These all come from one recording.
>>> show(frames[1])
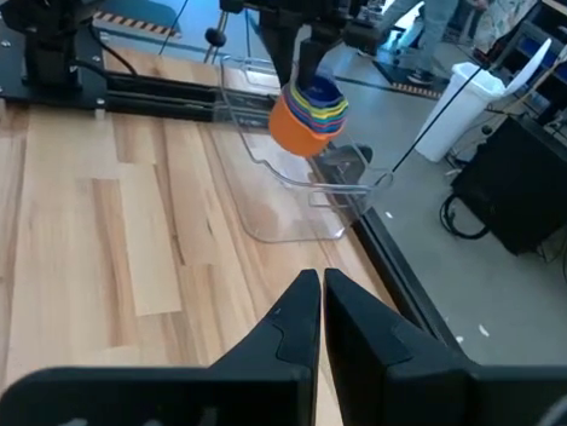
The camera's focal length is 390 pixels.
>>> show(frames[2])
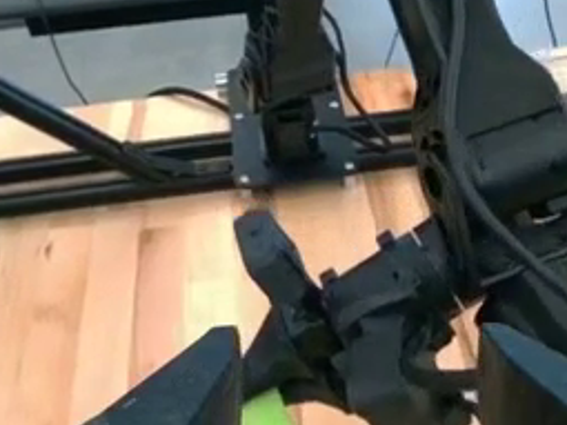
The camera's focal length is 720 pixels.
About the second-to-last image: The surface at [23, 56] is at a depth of 1.7 feet.
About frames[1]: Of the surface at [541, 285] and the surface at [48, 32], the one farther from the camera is the surface at [541, 285].
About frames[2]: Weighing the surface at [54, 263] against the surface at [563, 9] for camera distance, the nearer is the surface at [54, 263].
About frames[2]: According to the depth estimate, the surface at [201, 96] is 2.9 feet from the camera.
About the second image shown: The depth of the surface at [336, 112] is 2.6 feet.
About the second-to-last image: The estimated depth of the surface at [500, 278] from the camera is 6.9 feet.
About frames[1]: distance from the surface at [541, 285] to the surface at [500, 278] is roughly 1.0 feet
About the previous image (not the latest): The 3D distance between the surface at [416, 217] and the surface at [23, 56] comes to 6.8 feet.
